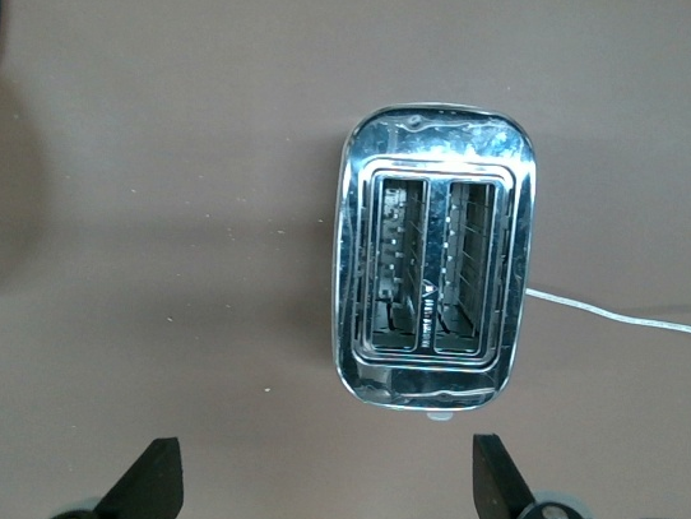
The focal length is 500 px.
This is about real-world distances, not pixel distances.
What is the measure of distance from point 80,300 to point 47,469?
0.784 ft

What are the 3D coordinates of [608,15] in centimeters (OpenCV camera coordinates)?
(27.8, -25.7, 51.1)

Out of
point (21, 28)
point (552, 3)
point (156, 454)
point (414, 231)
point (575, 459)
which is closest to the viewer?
point (156, 454)

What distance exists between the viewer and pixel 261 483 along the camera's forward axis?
0.631m

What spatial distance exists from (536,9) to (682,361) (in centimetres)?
43.9

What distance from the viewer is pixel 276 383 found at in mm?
605

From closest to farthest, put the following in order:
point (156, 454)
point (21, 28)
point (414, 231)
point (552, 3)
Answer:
point (156, 454) → point (414, 231) → point (552, 3) → point (21, 28)

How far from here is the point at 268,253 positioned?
0.576m

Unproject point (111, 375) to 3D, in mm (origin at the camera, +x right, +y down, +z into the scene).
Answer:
(-290, 144, 616)

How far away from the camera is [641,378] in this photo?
1.895 feet

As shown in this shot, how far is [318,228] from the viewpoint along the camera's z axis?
568 millimetres

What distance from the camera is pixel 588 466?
23.68 inches

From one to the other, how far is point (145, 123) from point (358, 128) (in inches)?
11.78

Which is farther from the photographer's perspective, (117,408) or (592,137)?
(117,408)

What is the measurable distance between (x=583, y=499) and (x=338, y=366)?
1.394 ft

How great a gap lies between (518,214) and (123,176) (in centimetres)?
43.7

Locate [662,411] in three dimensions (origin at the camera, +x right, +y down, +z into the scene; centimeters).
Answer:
(38.7, 18.5, 58.3)

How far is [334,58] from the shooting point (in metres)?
0.534

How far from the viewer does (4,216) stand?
587 mm

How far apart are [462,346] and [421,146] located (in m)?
0.173

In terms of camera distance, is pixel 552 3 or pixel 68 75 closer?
pixel 552 3

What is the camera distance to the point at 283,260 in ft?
1.892
